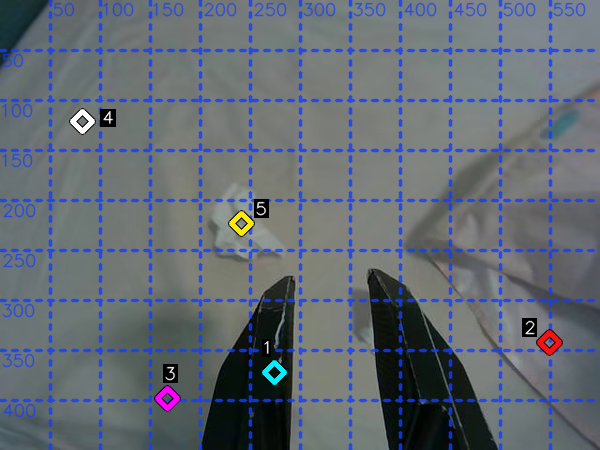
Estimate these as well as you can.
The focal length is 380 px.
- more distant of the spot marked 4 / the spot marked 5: the spot marked 4
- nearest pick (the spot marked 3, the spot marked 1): the spot marked 1
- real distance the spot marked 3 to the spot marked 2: 274 millimetres
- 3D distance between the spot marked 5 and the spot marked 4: 249 millimetres
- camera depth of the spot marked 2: 269 millimetres
